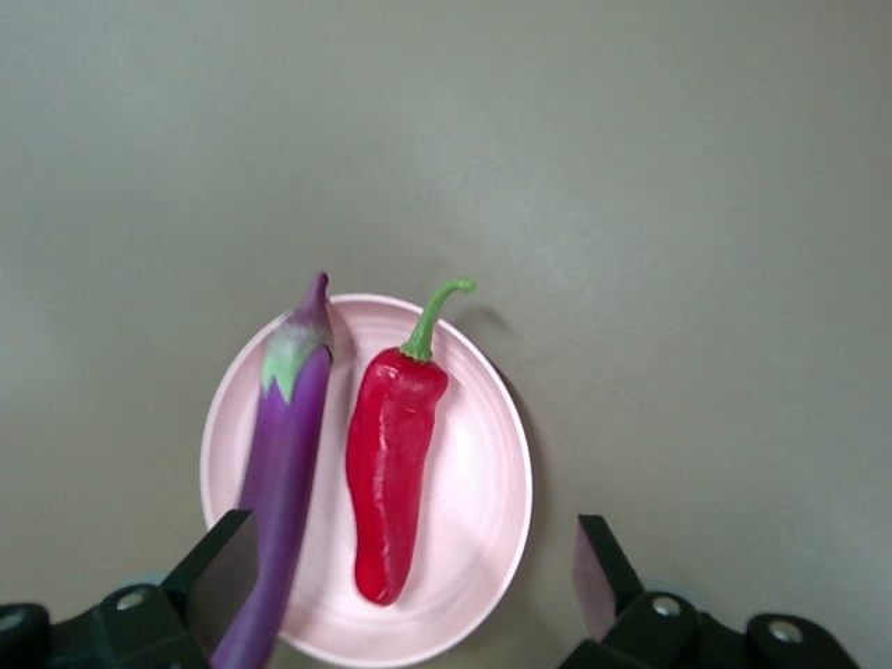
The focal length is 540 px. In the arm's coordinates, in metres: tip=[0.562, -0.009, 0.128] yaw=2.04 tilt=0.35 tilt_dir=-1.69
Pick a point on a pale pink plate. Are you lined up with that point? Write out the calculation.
Pale pink plate: at (481, 475)
Where the gripper would land: (500, 482)
Offset right in the image ~ -0.011 m
Offset up in the image ~ 0.002 m
Image right, in the arm's axes = (cos(yaw), sin(yaw)) = (cos(2.04), sin(2.04)) = (-0.452, 0.892)
Image up, in the arm's axes = (-sin(yaw), cos(yaw)) = (-0.892, -0.452)
Move = offset right * image right + offset up * image up = -0.011 * (-0.452, 0.892) + 0.002 * (-0.892, -0.452) = (0.003, -0.011) m
New position = tip + move = (0.562, -0.009) + (0.003, -0.011) = (0.565, -0.020) m
Length of the move = sqrt(0.003**2 + (-0.011)**2) = 0.011 m
Lined up (within 0.02 m)? 0.011 < 0.02, so yes
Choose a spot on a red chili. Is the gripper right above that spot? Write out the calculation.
Red chili: at (390, 475)
Where the gripper would land: (500, 482)
Offset right in the image ~ -0.050 m
Offset up in the image ~ 0.007 m
Image right, in the arm's axes = (cos(yaw), sin(yaw)) = (cos(2.04), sin(2.04)) = (-0.452, 0.892)
Image up, in the arm's axes = (-sin(yaw), cos(yaw)) = (-0.892, -0.452)
Move = offset right * image right + offset up * image up = -0.050 * (-0.452, 0.892) + 0.007 * (-0.892, -0.452) = (0.016, -0.048) m
New position = tip + move = (0.562, -0.009) + (0.016, -0.048) = (0.578, -0.057) m
Length of the move = sqrt(0.016**2 + (-0.048)**2) = 0.051 m
Lined up (within 0.02 m)? 0.051 >= 0.02, so no
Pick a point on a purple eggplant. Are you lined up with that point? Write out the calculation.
Purple eggplant: at (286, 448)
Where the gripper would land: (500, 482)
Offset right in the image ~ -0.103 m
Offset up in the image ~ 0.021 m
Image right, in the arm's axes = (cos(yaw), sin(yaw)) = (cos(2.04), sin(2.04)) = (-0.452, 0.892)
Image up, in the arm's axes = (-sin(yaw), cos(yaw)) = (-0.892, -0.452)
Move = offset right * image right + offset up * image up = -0.103 * (-0.452, 0.892) + 0.021 * (-0.892, -0.452) = (0.028, -0.101) m
New position = tip + move = (0.562, -0.009) + (0.028, -0.101) = (0.590, -0.110) m
Length of the move = sqrt(0.028**2 + (-0.101)**2) = 0.105 m
Lined up (within 0.02 m)? 0.105 >= 0.02, so no
